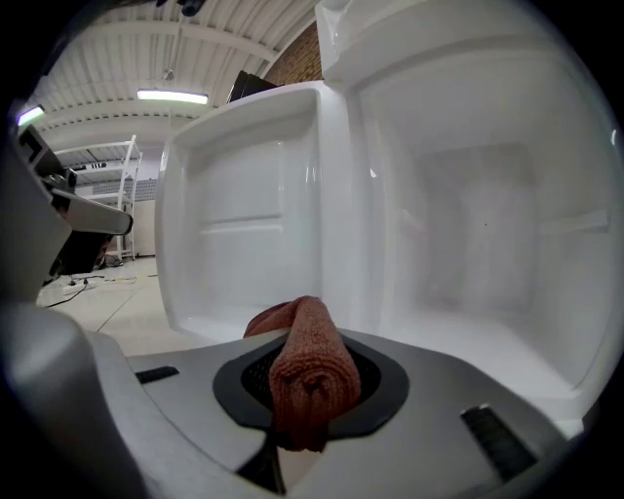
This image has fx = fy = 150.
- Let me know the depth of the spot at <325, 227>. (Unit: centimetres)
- 13.4 centimetres from the camera.
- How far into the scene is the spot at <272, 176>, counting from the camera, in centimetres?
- Approximately 17.4 centimetres.
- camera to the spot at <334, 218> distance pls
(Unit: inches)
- Estimated at 5.1 inches.
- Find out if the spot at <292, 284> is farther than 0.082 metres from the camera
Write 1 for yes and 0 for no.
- 1
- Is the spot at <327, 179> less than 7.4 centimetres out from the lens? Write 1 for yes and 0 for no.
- 0
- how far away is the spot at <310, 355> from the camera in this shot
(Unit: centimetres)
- Looks like 5.0 centimetres.
